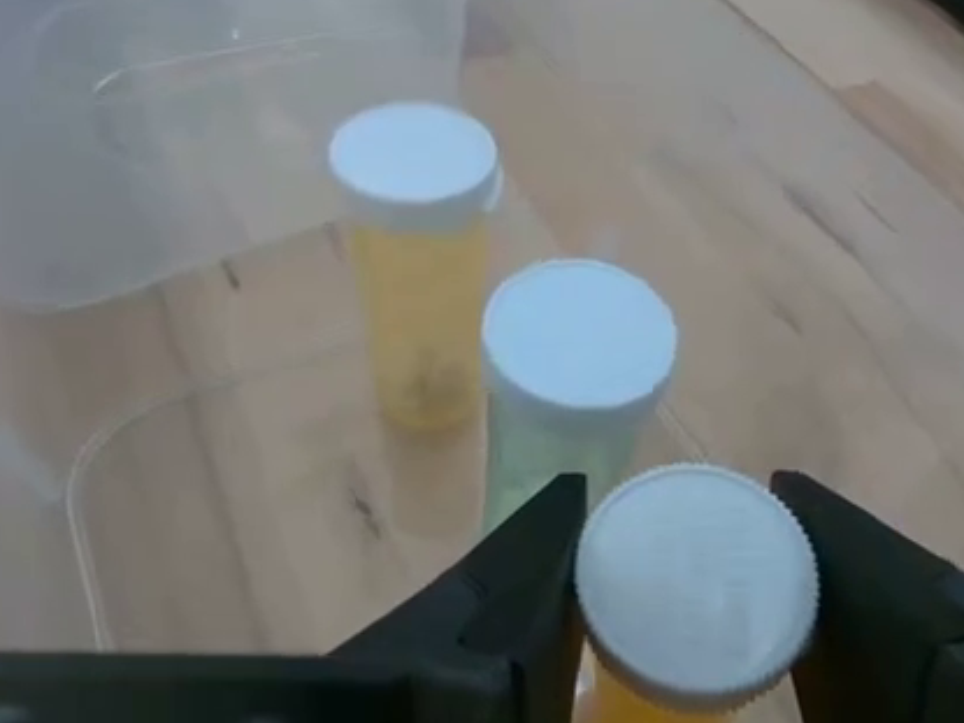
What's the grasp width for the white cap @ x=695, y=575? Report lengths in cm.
2.5 centimetres

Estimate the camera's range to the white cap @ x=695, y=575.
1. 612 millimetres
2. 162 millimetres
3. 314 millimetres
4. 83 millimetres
4.

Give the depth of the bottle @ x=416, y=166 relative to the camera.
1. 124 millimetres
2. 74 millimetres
1.

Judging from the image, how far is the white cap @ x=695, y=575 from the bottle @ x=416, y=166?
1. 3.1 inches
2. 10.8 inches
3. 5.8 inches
1.

